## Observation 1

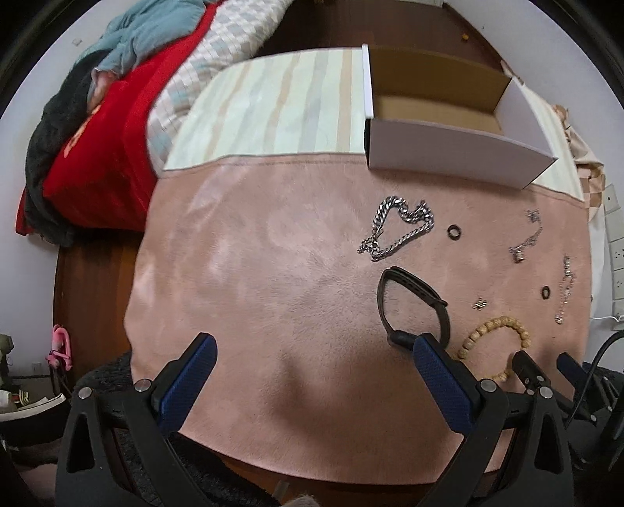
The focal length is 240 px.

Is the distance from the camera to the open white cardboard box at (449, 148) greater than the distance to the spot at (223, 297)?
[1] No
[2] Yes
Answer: 1
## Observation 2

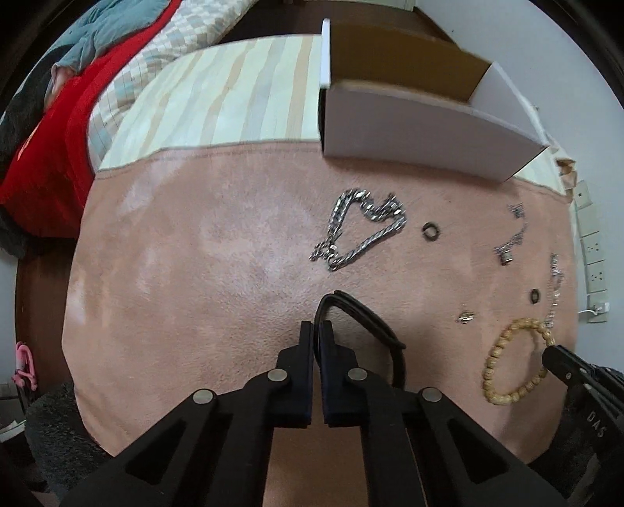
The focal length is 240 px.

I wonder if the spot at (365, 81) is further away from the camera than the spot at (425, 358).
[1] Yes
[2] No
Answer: 1
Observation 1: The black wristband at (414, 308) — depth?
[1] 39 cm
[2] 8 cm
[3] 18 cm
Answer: 3
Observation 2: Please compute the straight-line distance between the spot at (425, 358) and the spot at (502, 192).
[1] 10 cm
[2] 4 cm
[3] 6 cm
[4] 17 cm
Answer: 4
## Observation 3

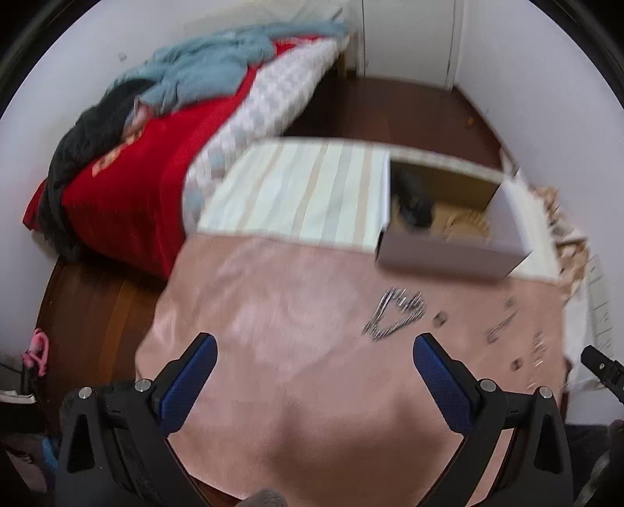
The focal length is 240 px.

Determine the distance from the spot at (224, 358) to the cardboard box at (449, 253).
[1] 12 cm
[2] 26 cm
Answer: 2
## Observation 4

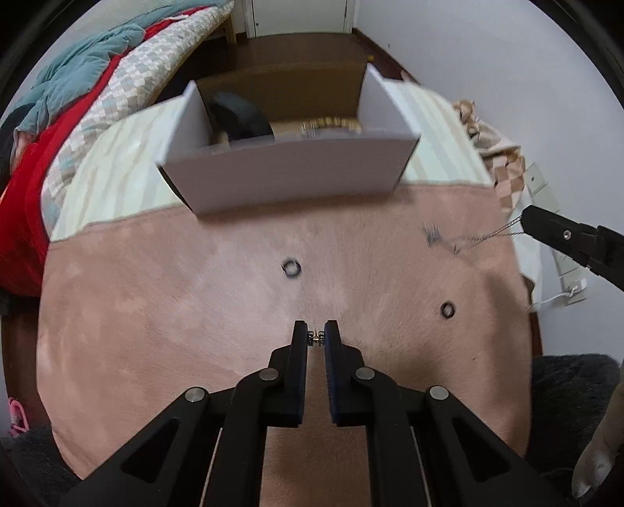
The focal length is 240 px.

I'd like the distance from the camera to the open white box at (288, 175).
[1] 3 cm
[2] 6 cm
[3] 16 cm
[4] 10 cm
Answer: 3
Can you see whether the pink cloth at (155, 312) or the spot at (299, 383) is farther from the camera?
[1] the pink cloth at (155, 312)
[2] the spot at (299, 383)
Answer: 1
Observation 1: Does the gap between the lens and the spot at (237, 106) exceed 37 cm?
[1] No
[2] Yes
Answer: 1
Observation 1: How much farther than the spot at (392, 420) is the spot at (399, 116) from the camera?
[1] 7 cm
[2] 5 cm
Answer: 2
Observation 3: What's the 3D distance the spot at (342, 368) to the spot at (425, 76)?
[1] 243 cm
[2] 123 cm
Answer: 1
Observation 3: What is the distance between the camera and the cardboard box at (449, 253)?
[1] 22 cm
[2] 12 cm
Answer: 1
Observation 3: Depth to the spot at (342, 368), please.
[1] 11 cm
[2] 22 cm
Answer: 2
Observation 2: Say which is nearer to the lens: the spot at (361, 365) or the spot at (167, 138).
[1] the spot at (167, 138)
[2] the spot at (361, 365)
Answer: 2
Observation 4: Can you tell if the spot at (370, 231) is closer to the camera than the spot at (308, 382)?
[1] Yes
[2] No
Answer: 2
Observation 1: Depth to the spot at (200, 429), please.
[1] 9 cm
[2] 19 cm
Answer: 2
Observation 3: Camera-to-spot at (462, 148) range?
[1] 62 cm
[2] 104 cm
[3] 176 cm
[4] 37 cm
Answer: 2
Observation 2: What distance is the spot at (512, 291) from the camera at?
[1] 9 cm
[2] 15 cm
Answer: 2
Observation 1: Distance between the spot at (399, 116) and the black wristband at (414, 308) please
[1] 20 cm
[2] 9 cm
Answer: 1
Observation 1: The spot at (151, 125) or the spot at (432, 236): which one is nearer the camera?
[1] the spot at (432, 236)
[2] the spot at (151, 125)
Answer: 1
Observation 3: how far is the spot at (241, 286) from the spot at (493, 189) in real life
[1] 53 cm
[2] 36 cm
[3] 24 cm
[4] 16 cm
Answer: 2
